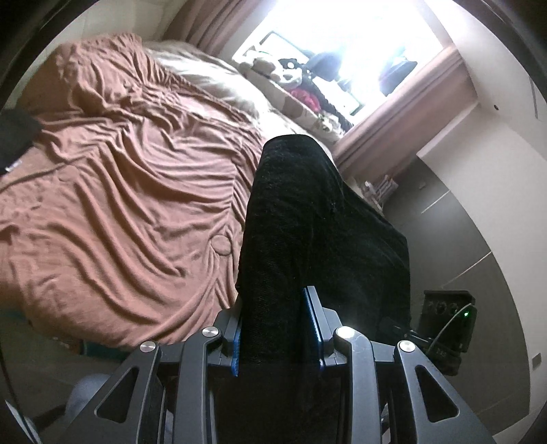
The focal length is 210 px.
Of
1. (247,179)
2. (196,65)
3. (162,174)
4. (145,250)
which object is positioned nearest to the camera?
(145,250)

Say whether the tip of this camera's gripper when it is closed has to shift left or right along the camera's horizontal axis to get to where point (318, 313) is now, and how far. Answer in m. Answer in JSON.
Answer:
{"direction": "right", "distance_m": 0.021}

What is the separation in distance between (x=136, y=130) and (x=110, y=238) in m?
0.381

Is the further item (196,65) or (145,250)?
(196,65)

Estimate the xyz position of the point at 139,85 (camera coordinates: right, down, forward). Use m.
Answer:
(-0.505, -0.561, 0.511)

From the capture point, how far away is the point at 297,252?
126 millimetres

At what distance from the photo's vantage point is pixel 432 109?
1.259 m

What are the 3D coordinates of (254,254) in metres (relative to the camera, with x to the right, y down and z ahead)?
(-0.012, 0.011, 0.119)

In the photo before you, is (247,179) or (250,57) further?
(250,57)

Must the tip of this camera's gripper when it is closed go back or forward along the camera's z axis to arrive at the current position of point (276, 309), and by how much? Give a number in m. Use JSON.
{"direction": "back", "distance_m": 0.024}

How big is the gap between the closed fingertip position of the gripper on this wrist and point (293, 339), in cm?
3.6

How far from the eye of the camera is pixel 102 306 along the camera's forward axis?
0.200 metres

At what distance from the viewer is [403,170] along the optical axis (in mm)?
1821

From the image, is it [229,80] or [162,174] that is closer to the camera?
[162,174]

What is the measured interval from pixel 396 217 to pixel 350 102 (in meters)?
1.456

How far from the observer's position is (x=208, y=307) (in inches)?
12.29

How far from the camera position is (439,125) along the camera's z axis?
4.571 ft

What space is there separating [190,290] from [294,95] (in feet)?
5.735

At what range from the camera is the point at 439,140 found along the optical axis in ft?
4.989

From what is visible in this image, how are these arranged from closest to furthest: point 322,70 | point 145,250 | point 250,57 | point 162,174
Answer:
point 145,250
point 162,174
point 250,57
point 322,70

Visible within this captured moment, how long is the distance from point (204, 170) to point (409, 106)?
71.02 inches

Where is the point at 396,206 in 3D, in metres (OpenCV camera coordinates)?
(1.201, -0.285, 1.815)

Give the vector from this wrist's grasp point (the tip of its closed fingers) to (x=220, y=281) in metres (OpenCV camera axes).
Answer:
(-0.095, 0.045, 0.222)

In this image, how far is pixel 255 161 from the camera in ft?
2.317

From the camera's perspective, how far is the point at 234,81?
0.964 m

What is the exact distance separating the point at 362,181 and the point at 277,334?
80.41 inches

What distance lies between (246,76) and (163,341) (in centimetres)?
167.2
